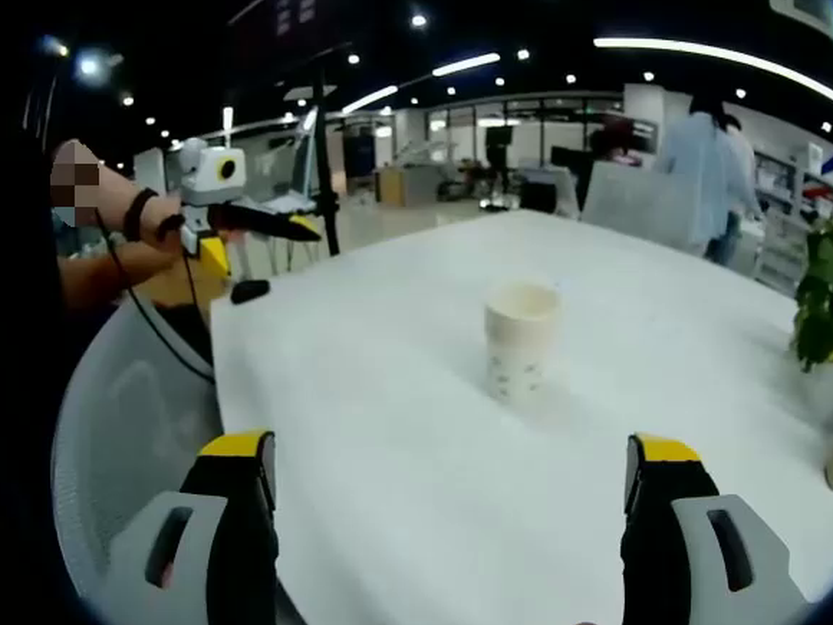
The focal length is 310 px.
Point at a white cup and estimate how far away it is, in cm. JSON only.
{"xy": [510, 338], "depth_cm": 26.8}
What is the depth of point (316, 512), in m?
0.192
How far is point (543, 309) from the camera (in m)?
0.289
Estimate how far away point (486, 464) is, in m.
0.242
